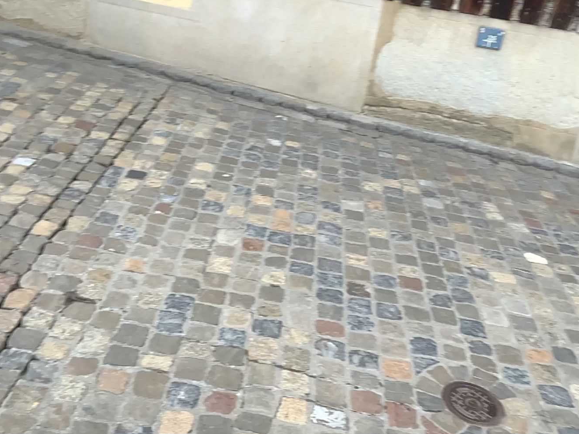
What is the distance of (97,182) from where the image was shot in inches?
119

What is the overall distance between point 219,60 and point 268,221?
1.80 meters

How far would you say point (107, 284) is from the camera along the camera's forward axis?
2366 mm

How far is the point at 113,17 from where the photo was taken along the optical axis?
4.46m

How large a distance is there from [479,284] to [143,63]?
273 cm

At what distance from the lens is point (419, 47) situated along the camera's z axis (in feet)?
13.8

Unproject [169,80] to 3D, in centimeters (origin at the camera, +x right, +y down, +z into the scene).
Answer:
(-76, -87, 443)

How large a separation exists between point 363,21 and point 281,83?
0.65m

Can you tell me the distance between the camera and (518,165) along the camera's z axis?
13.9 feet

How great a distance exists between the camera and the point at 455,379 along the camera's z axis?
86.9 inches

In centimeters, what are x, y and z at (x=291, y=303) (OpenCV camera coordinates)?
(1, 30, 245)

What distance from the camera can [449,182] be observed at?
3787mm

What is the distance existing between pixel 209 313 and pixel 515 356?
1046 mm

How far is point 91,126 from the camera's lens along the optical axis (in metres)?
3.53

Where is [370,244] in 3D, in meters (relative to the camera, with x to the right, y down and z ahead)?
(0.35, 0.12, 2.96)

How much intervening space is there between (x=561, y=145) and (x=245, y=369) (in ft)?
10.2

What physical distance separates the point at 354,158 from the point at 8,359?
91.5 inches

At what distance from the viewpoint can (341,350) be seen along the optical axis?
7.38 feet
